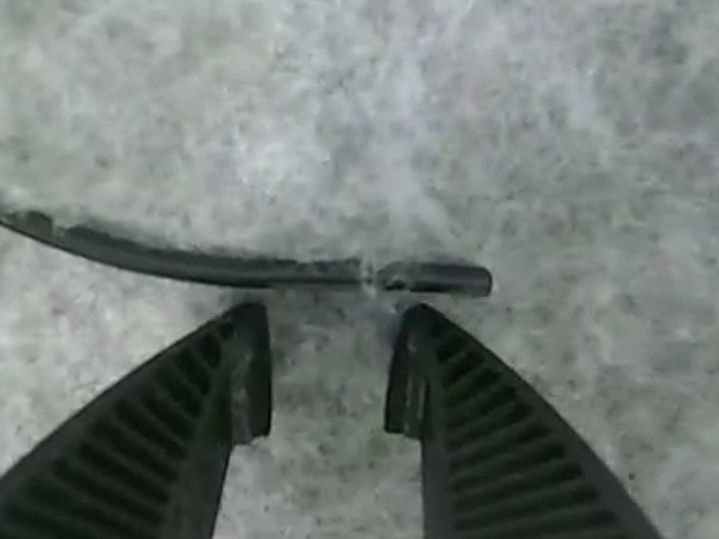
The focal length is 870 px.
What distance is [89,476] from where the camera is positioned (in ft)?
0.297

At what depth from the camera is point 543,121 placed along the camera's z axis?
0.128 meters

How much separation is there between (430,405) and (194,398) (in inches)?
1.13

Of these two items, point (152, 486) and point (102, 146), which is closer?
point (152, 486)

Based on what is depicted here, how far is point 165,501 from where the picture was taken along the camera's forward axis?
90 mm

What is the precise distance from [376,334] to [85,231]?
0.046 m

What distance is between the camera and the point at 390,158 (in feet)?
0.415

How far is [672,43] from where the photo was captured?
120 mm

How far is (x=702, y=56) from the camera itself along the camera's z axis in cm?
12.1

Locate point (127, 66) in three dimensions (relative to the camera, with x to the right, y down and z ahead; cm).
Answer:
(-3.2, -2.8, 11.6)

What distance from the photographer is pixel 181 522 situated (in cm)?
9.2

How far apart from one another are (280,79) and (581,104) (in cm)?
4.4

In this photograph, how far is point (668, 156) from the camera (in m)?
0.133

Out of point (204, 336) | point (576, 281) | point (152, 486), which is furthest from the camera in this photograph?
point (576, 281)

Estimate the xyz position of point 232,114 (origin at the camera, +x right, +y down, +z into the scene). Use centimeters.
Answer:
(-1.8, -2.2, 12.1)

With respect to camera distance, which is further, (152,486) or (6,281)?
(6,281)

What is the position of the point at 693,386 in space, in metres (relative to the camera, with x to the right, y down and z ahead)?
(0.053, 0.018, 0.145)

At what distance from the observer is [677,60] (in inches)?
4.77

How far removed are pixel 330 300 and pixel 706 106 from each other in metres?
0.060

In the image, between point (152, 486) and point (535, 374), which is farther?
point (535, 374)

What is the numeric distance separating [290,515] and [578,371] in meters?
0.050

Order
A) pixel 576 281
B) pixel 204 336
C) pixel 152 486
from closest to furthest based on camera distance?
pixel 152 486
pixel 204 336
pixel 576 281
